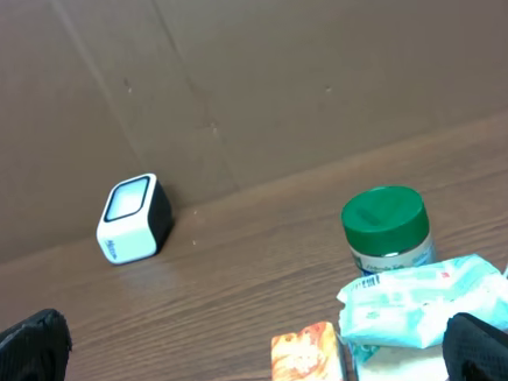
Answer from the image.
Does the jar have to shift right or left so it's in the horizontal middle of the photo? left
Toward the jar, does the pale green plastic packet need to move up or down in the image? up
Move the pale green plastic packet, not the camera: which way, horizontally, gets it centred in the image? left
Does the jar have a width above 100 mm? no
